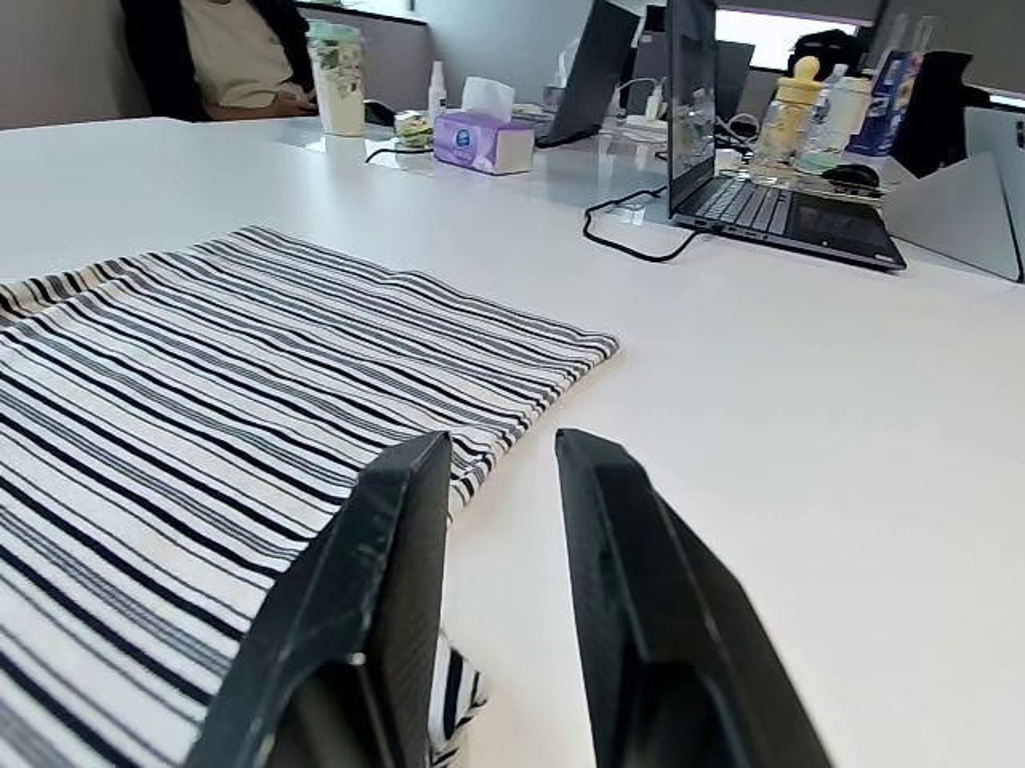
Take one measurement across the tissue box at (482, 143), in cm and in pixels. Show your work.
Physical span ≈ 15.0 cm
Opposite edges: (434, 133), (533, 154)
Apparent span = √((533 - 434)² + (154 - 133)²) = 101 px
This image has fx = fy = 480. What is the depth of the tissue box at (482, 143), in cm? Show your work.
Depth = focal length · physical span / apparent span = 480 · 15.0 / 101 = 71.3 cm
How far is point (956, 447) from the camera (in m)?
0.269
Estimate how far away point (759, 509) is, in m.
0.217
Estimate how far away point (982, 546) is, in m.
0.212
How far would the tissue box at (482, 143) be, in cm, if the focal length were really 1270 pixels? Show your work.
Depth = focal length · physical span / apparent span = 1270 · 15.0 / 101 = 188.6 cm
